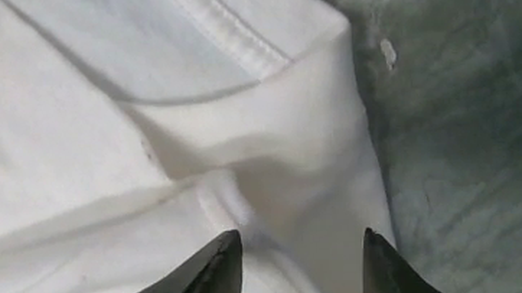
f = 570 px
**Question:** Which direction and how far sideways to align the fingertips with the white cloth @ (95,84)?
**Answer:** Roughly 6.7 centimeters to the left for the white cloth @ (95,84).

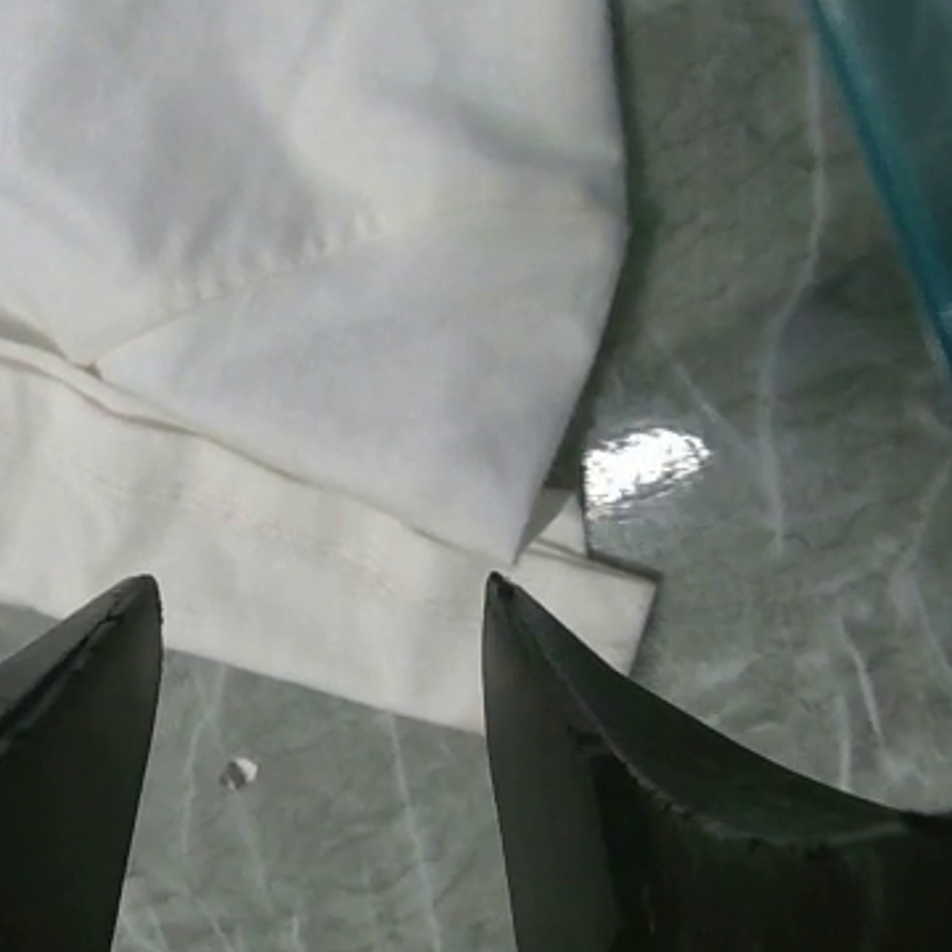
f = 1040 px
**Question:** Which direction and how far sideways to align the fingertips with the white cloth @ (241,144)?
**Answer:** Roughly 1.8 centimeters to the left for the white cloth @ (241,144).

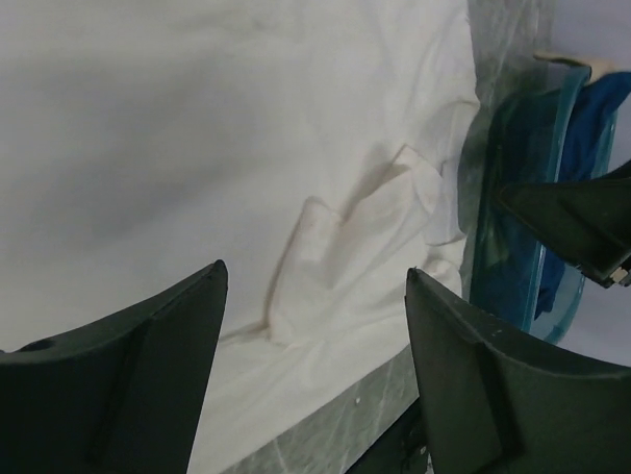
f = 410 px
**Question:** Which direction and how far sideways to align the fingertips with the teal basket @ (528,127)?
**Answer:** Roughly 21.3 centimeters to the right for the teal basket @ (528,127).

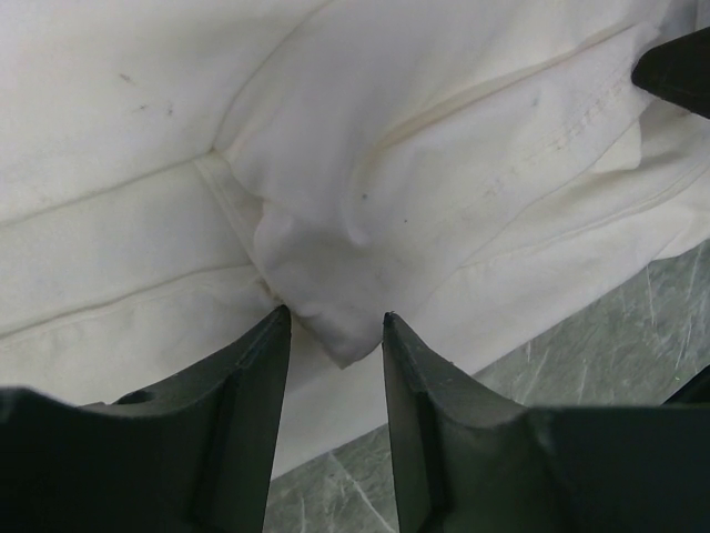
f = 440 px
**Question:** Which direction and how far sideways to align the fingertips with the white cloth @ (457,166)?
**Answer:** Roughly 4.2 centimeters to the right for the white cloth @ (457,166).

